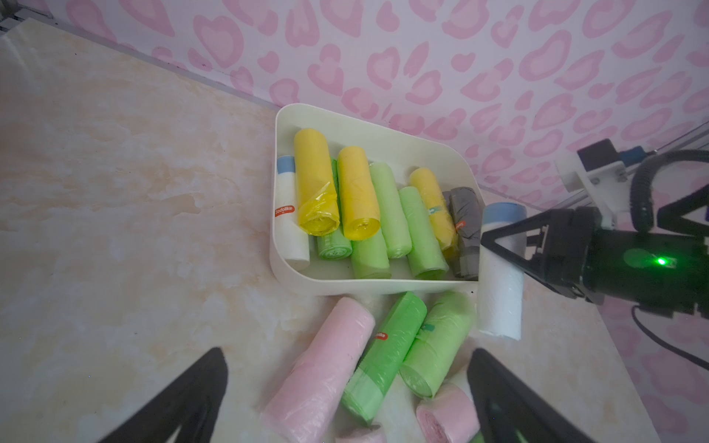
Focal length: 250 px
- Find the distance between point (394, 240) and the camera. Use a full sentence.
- Seen from the camera, point (394, 240) lies at a depth of 35.3 cm.
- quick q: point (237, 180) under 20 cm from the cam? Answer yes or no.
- No.
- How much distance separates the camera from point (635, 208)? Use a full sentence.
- The estimated depth of point (635, 208) from the camera is 17.5 cm.
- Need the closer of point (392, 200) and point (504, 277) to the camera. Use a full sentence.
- Looking at point (392, 200) and point (504, 277), what sits nearer the lens is point (504, 277).
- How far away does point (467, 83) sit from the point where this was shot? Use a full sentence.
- The scene depth at point (467, 83) is 44.1 cm.
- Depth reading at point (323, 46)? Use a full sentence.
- Along the camera's viewing axis, point (323, 46) is 40.0 cm out.
